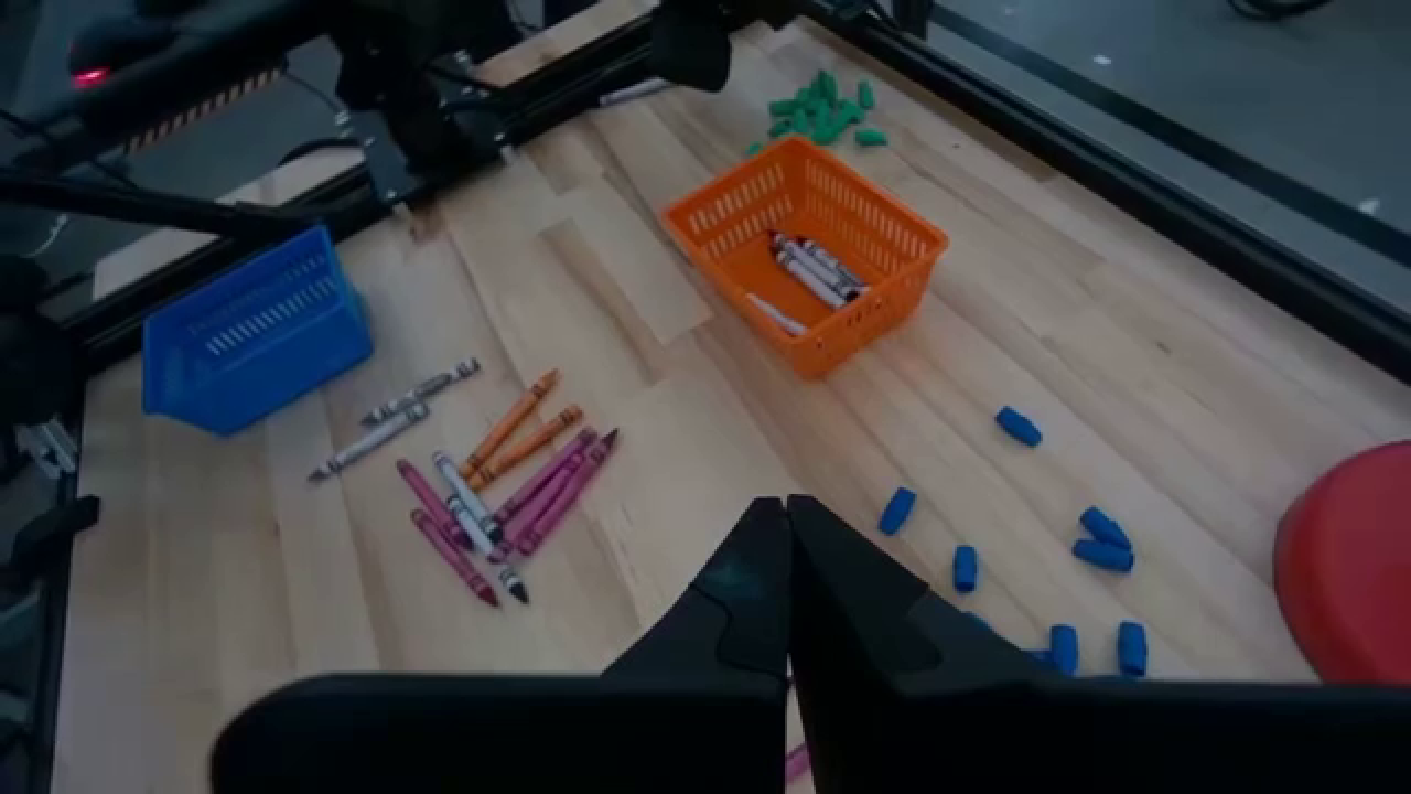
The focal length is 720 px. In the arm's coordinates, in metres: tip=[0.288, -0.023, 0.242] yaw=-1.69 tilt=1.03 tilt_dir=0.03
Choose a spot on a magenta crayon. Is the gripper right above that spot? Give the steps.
Magenta crayon: pixel (532, 539)
Going straight down, the gripper lands at: (880, 792)
Gap right in the picture ≈ -0.177 m
Gap up in the picture ≈ 0.135 m
Picture right, in the arm's axes = (cos(yaw), sin(yaw)) = (cos(-1.69), sin(-1.69)) = (-0.119, -0.993)
Picture up, in the arm's axes = (-sin(yaw), cos(yaw)) = (0.993, -0.119)
Move = gap right × picture right + gap up × picture up = -0.177 × (-0.119, -0.993) + 0.135 × (0.993, -0.119) = (0.155, 0.160) m
New position = tip + move = (0.288, -0.023) + (0.155, 0.160) = (0.443, 0.137) m
Length of the move = √(0.155² + 0.160²) = 0.223 m
Lined up (within 0.02 m)? 0.223 ≥ 0.02, so no
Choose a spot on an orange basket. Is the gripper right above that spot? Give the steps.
Orange basket: pixel (790, 190)
Going straight down, the gripper lands at: (880, 792)
Gap right in the picture ≈ -0.008 m
Gap up in the picture ≈ 0.372 m
Picture right, in the arm's axes = (cos(yaw), sin(yaw)) = (cos(-1.69), sin(-1.69)) = (-0.119, -0.993)
Picture up, in the arm's axes = (-sin(yaw), cos(yaw)) = (0.993, -0.119)
Move = gap right × picture right + gap up × picture up = -0.008 × (-0.119, -0.993) + 0.372 × (0.993, -0.119) = (0.370, -0.036) m
New position = tip + move = (0.288, -0.023) + (0.370, -0.036) = (0.658, -0.059) m
Length of the move = √(0.370² + (-0.036)²) = 0.372 m
Lined up (within 0.02 m)? 0.372 ≥ 0.02, so no
